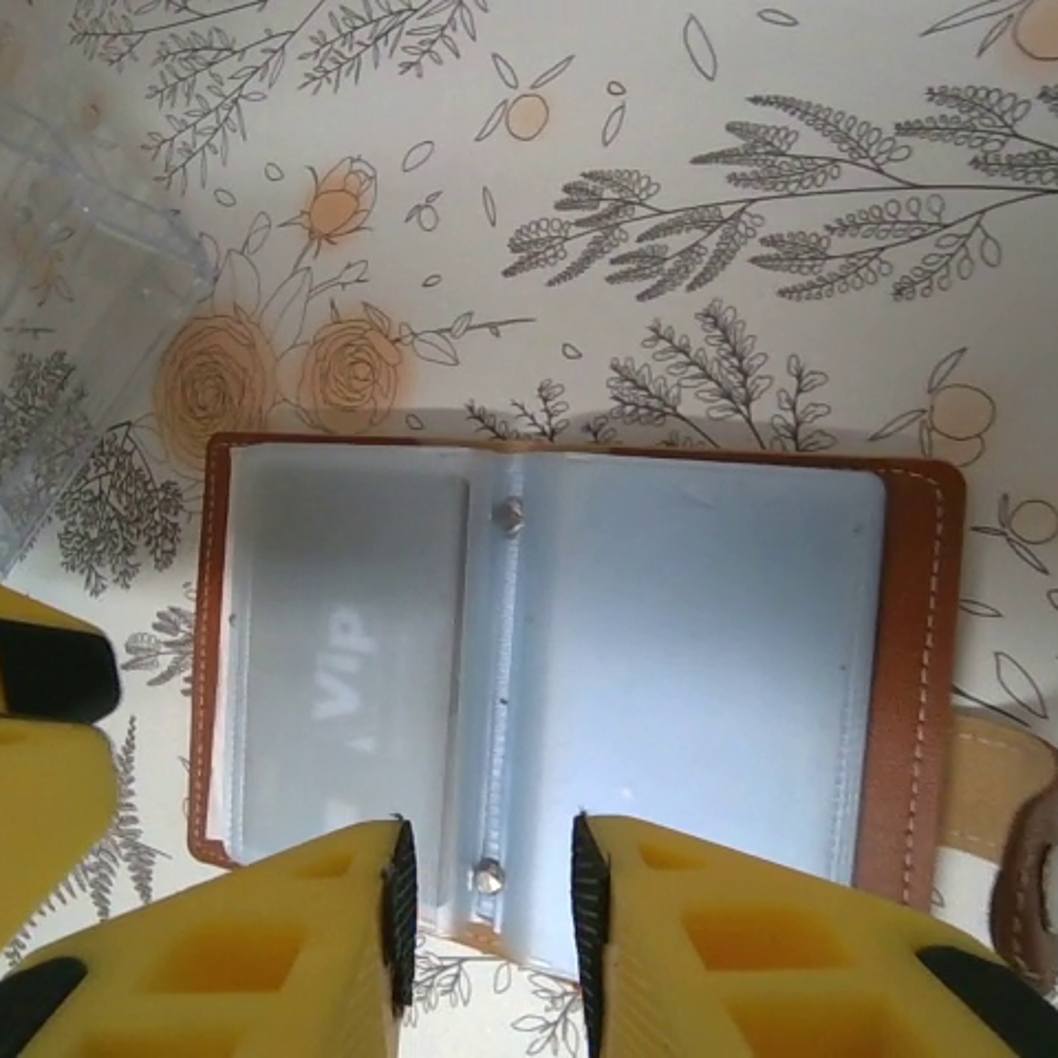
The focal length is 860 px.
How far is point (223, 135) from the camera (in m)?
0.21
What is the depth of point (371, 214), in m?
0.19
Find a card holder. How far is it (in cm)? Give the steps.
Location: (486, 640)
Endpoints: (564, 973), (583, 451)
Size in pixels = √((583 - 564)² + (973 - 451)²) = 522 px
Actual size ≈ 10.0 cm
Depth = focal length × actual size / size in pixels = 860 × 10.0 / 522 = 16.5 cm
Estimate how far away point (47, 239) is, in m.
0.24
